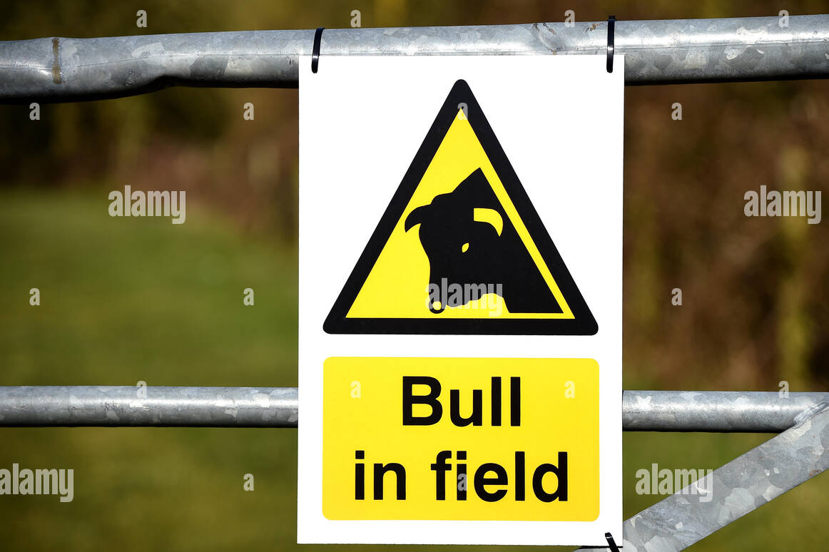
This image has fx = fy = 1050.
depth to the warning sign at column 460, row 300: 667 mm.
the black cable tie at column 611, row 43 camera depth: 657 mm.
real distance point column 240, row 41 to point column 514, row 456: 316 mm.
camera depth of point column 514, row 456: 676 mm.
point column 405, row 386–the black cable tie at column 611, row 43 distance: 252 mm.
the warning sign at column 460, row 300 → point column 316, row 159 length: 130 mm.
depth of point column 316, row 159: 677 mm.
